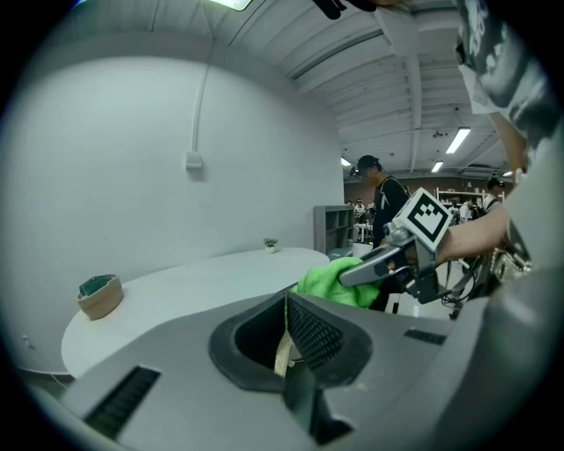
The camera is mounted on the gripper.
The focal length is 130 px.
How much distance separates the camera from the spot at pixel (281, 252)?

The camera is 81.9cm from the spot at pixel (281, 252).

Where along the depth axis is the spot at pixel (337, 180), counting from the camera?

The depth is 178.4cm.

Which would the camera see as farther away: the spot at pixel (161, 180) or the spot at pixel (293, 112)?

The spot at pixel (293, 112) is more distant.

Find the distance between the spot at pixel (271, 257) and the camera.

Depth: 73.7cm.

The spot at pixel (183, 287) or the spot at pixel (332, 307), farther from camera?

The spot at pixel (183, 287) is deeper.

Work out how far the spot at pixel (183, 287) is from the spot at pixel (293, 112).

Just about 169.1cm.

